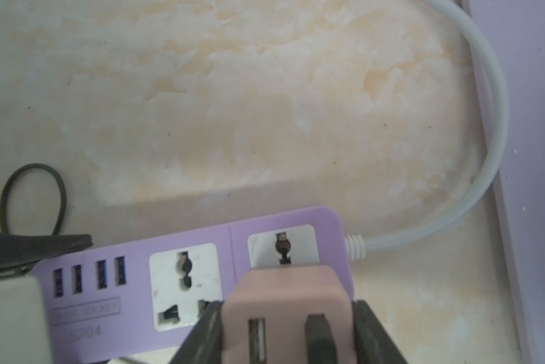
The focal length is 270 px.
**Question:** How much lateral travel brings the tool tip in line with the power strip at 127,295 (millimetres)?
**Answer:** 71 left

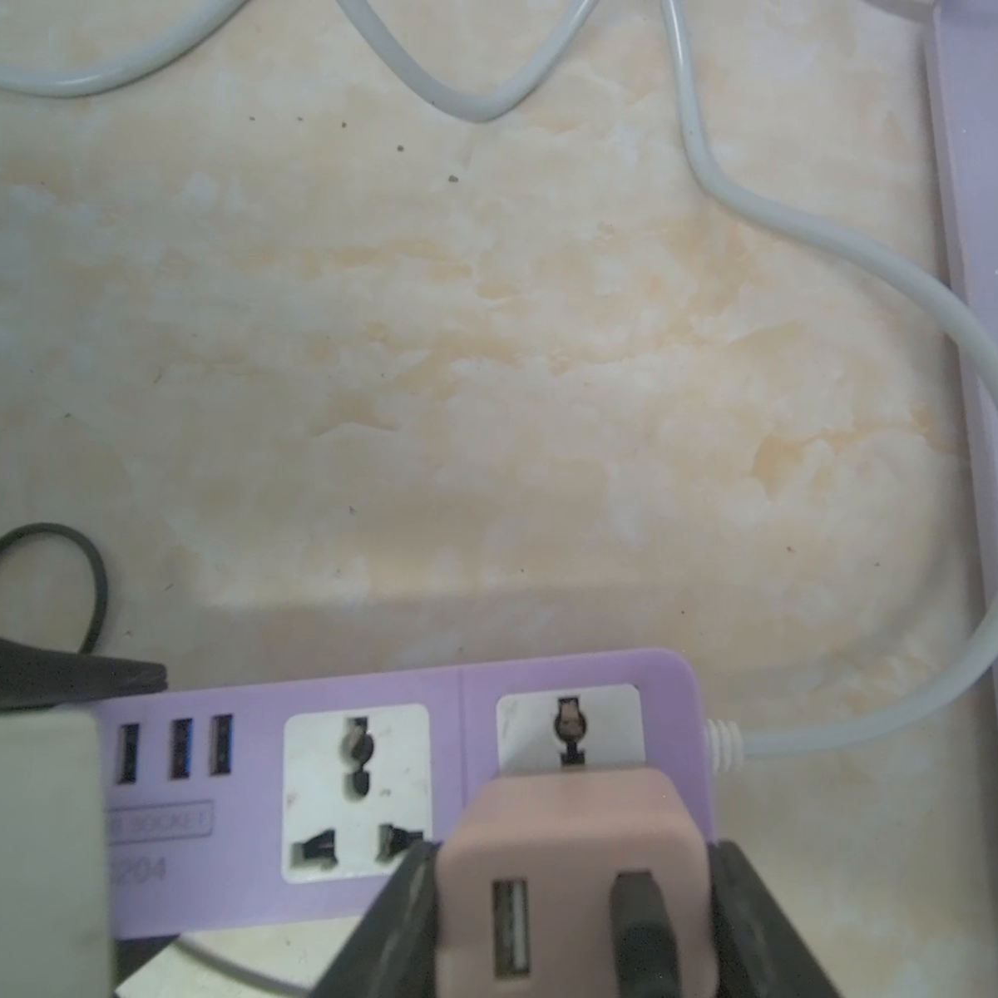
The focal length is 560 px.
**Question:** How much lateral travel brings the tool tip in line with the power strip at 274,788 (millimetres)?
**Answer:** 65 left

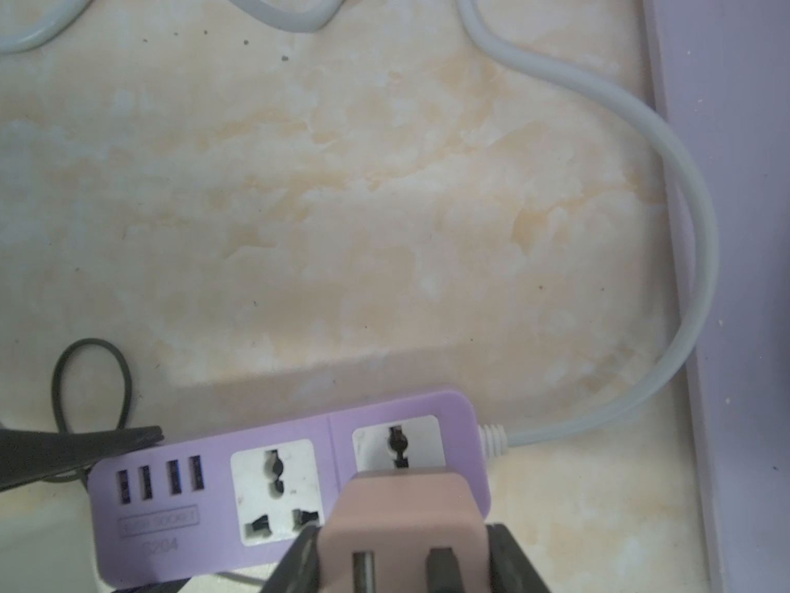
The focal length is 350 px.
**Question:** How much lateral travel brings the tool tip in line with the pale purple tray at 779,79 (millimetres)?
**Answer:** 165 right

